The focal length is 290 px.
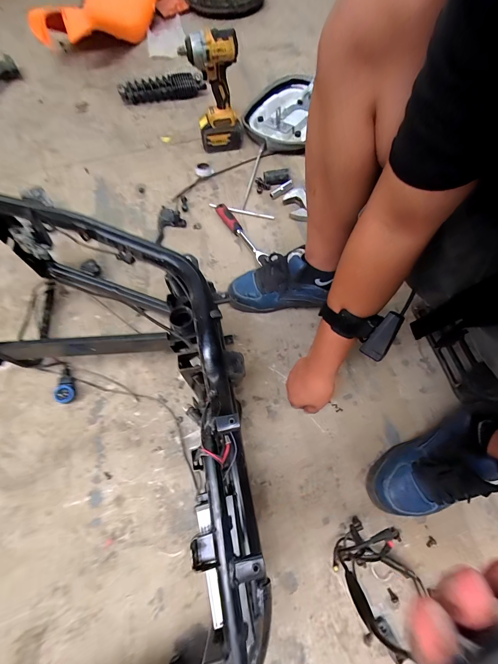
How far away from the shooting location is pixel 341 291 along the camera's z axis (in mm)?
379

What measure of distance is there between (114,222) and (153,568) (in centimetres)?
75.6

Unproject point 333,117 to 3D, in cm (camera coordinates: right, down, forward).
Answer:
(9.8, -24.7, 33.1)

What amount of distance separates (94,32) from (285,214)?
947mm

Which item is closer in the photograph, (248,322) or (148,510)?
(148,510)

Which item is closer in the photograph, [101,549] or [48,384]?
[101,549]

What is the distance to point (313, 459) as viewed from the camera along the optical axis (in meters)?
0.53

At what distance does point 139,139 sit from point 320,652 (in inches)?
49.31

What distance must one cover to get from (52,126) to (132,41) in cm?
61.1

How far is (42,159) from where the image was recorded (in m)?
0.84

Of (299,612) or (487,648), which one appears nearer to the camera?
(487,648)

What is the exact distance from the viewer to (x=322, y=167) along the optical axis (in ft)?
1.28

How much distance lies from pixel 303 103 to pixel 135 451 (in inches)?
46.59

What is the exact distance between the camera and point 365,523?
1.592 feet

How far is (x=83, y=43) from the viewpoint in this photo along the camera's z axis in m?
1.01

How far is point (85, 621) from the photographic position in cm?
43.2

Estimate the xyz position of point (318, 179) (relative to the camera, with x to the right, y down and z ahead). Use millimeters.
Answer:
(98, -216, 406)

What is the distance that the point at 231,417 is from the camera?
0.34 meters

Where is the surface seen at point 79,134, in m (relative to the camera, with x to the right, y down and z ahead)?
(-0.526, -0.611, 0.890)

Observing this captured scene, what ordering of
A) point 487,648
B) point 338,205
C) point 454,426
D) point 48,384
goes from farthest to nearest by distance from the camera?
point 48,384 → point 454,426 → point 338,205 → point 487,648

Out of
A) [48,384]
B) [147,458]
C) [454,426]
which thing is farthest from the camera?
[48,384]

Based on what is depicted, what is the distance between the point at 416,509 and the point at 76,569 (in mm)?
551

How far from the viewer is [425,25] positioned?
9.36 inches
